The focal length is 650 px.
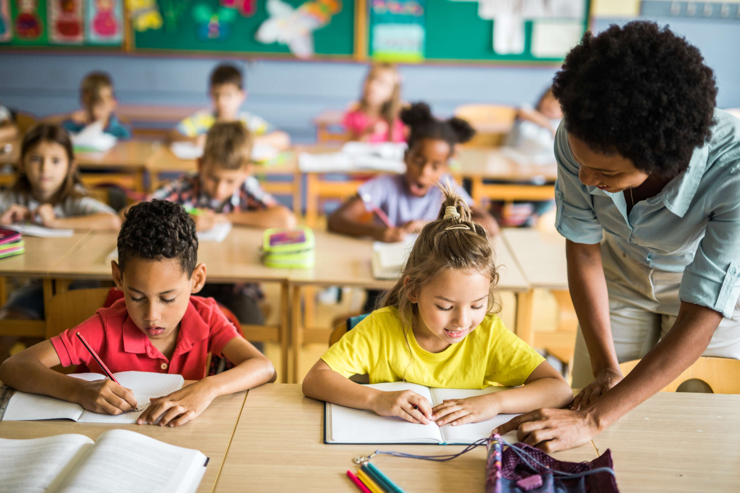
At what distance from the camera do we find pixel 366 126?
4219mm

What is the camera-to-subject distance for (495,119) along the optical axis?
4.75m

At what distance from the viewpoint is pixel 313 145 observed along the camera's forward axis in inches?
163

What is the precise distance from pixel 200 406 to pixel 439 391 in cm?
47

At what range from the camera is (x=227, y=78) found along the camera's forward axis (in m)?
4.02

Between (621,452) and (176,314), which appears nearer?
(621,452)

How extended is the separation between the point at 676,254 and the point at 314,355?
1.85m

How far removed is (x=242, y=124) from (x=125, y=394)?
179cm

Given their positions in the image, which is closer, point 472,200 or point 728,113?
point 728,113

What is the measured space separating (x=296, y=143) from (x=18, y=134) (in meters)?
2.07

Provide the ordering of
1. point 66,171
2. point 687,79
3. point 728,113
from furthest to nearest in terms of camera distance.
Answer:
point 66,171
point 728,113
point 687,79

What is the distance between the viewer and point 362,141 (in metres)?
4.11

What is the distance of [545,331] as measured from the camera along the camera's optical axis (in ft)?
7.45

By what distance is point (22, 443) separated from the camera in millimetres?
1049

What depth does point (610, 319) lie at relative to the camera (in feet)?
5.07

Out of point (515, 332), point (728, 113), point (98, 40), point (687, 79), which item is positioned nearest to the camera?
point (687, 79)

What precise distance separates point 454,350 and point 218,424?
0.51 m

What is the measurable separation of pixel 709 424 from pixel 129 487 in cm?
101

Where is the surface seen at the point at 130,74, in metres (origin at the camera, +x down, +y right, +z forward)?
(-1.35, -1.88, 5.10)

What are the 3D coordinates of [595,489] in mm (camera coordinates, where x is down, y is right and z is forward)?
(372, 345, 994)

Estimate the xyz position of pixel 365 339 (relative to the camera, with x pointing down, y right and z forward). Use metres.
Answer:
(0.20, -0.01, 1.36)

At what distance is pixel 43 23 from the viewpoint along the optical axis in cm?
494
